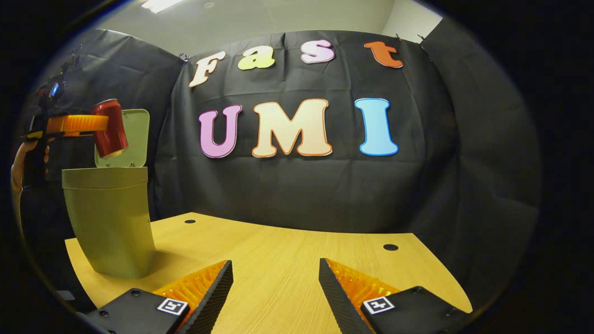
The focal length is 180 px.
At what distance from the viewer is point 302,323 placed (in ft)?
0.585

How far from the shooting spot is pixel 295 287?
0.286 meters

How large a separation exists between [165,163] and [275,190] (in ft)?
2.545

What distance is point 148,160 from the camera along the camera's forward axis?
872 millimetres

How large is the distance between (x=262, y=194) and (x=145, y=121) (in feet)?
1.876

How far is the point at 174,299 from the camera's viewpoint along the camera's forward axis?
0.056m

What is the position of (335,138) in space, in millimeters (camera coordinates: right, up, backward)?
(153, 131, -715)

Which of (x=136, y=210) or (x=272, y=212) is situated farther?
(x=272, y=212)

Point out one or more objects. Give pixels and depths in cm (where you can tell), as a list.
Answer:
- upright lid (132, 140): 33.2 cm
- garbage bin (109, 223)
- desktop (283, 289): 27.6 cm

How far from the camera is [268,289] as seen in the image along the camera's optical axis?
272 mm

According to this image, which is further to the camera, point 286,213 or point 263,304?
point 286,213

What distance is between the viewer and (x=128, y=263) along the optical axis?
192mm

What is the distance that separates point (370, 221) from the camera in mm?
656

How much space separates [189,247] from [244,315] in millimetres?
342

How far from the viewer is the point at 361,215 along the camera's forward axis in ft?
2.187

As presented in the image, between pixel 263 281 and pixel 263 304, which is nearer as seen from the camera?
pixel 263 304

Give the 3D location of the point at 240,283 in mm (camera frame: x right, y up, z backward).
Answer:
(-106, -261, -281)

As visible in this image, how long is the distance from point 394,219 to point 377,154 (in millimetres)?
299
